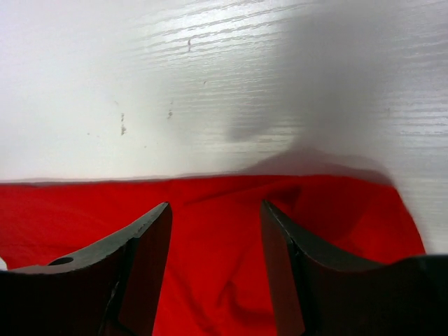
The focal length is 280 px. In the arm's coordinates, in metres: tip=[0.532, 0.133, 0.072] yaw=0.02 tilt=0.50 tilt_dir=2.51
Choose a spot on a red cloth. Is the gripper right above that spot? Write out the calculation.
Red cloth: pixel (215, 290)
Where the gripper would land: (240, 171)
Offset right in the picture ~ -0.015 m
Offset up in the picture ~ -0.118 m
Picture right, in the arm's axes = (cos(yaw), sin(yaw)) = (cos(0.02), sin(0.02)) = (1.000, 0.020)
Picture up, in the arm's axes = (-sin(yaw), cos(yaw)) = (-0.020, 1.000)
Move = offset right * picture right + offset up * picture up = -0.015 * (1.000, 0.020) + (-0.118) * (-0.020, 1.000) = (-0.013, -0.118) m
Target = tip + move = (0.532, 0.133) + (-0.013, -0.118) = (0.519, 0.015) m
Length of the move = sqrt((-0.013)**2 + (-0.118)**2) = 0.119 m
Lined up (within 0.02 m)? 0.119 >= 0.02, so no
